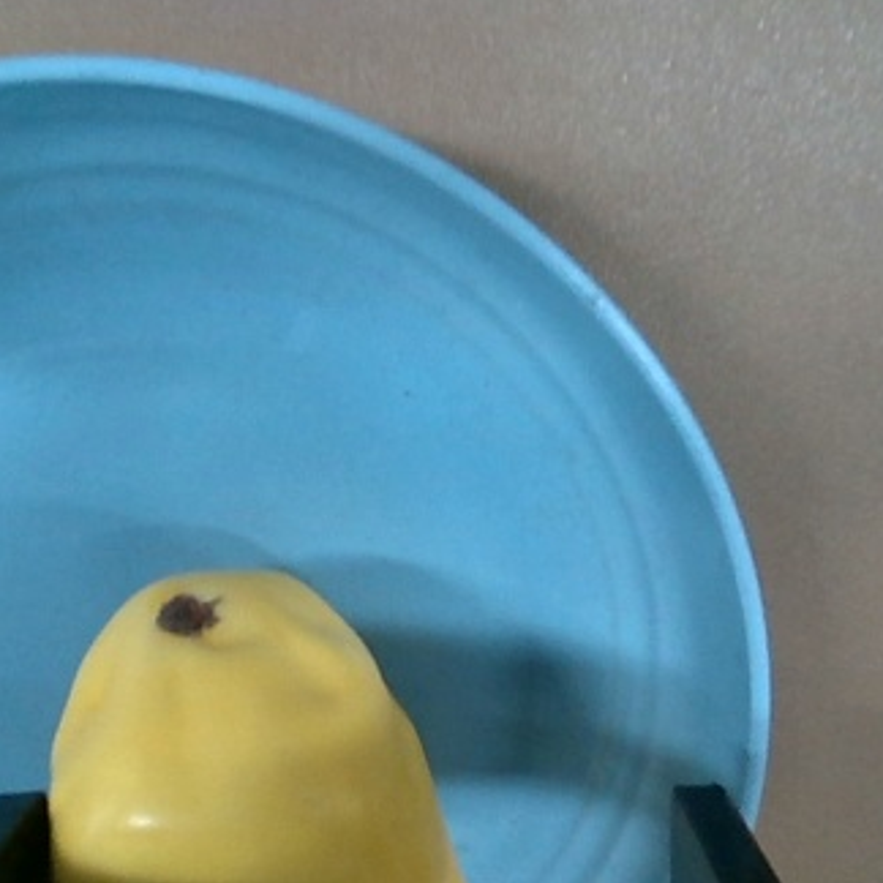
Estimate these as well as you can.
Which half of the photo could be discarded by mistake without losing the part of the light-blue plate at (107,342), right or left?

Right.

If something struck the potato on its right as seen in the photo, would the potato move toward the middle or the edge of the frame?

The edge.

To reach the potato from the image centre, should the gripper move away from or towards the image's left edge?

Towards.

